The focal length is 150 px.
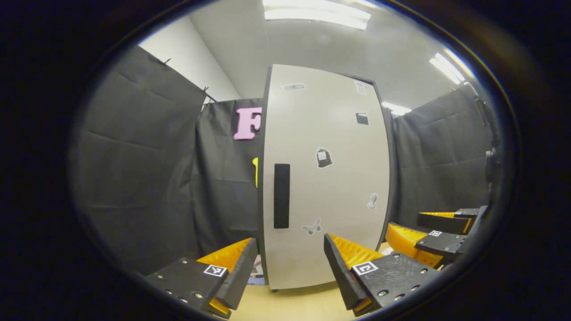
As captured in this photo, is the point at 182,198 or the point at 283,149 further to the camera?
the point at 182,198

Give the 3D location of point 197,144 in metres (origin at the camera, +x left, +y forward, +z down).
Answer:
(0.719, 1.010, -0.164)

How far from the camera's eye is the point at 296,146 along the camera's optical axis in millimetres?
342

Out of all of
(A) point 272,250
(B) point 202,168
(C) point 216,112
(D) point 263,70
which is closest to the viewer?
(A) point 272,250

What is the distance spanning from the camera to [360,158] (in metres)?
0.349

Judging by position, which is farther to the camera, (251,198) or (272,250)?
(251,198)

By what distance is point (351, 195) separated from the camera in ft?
1.104

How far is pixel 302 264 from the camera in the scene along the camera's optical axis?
310mm

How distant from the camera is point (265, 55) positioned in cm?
161.9

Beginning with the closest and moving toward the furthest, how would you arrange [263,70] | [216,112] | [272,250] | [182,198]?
[272,250]
[182,198]
[216,112]
[263,70]

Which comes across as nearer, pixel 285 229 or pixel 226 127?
pixel 285 229

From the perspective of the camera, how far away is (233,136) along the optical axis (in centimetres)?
109.4

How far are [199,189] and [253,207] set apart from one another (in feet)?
1.489

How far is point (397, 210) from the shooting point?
0.903m

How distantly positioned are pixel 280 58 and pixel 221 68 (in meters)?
1.025

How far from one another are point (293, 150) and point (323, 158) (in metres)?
0.078

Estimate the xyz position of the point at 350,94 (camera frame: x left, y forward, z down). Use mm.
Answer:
(-208, 371, -243)

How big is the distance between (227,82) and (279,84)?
2412 millimetres

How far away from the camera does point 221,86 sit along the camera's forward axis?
1.888 metres

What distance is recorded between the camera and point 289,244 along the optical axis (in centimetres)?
31.6

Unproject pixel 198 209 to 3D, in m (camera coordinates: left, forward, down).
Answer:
(0.661, 0.897, 0.415)

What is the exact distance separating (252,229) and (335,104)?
0.976 metres

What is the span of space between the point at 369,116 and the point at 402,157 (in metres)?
0.989
